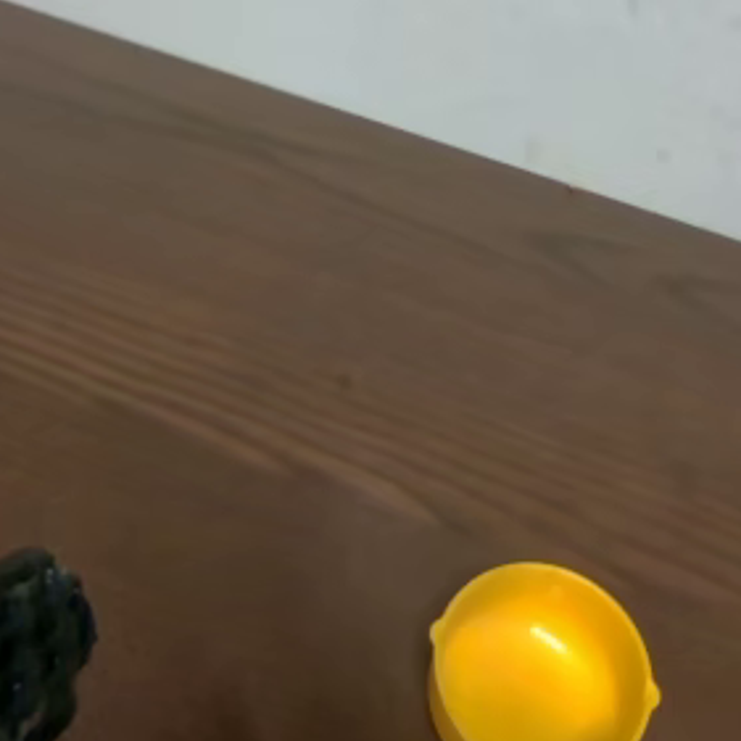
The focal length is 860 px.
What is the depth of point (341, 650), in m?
0.264
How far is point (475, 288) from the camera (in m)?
0.458
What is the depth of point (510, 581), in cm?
26.2
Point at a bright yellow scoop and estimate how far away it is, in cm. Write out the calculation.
Pixel: (544, 692)
Opposite edges: (433, 668), (650, 668)
Apparent size = 650 − 433 = 217 px
Actual size ≈ 6.3 cm
Distance = focal length × actual size / apparent size = 860 × 6.3 / 217 = 25.0 cm
